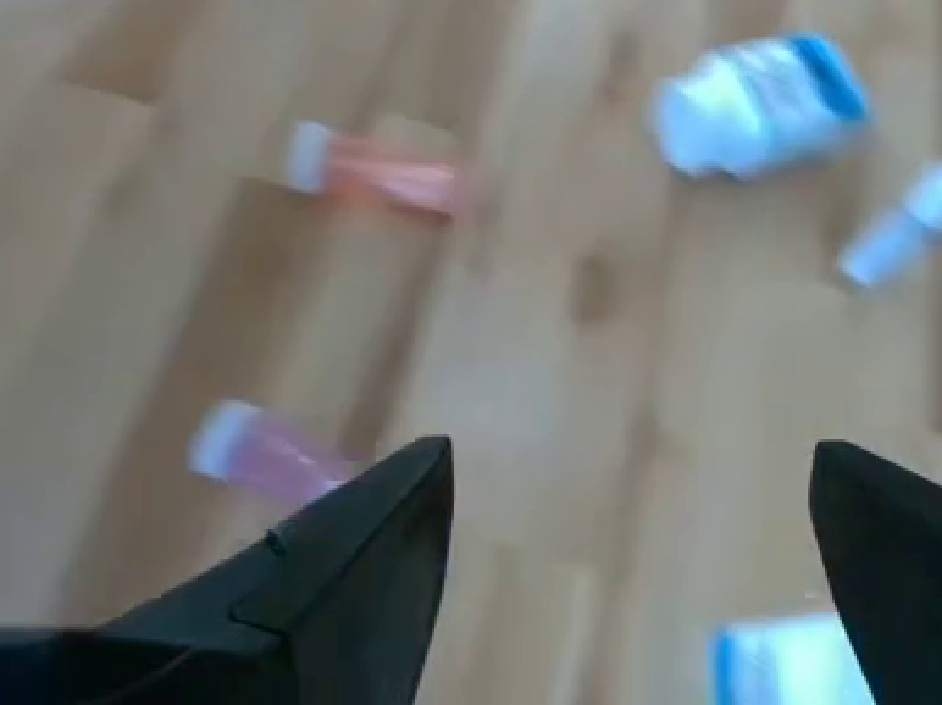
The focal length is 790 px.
<question>Starting at the middle of the photo, does the path to the white cap at (313, 135) head away from or towards the right border?
1. away from
2. towards</question>
<answer>1</answer>
<question>I want to add a text label beside the white cap at (313, 135) on its side away from the gripper. Should it go to the right or left of the white cap at (313, 135)?
1. left
2. right</question>
<answer>1</answer>
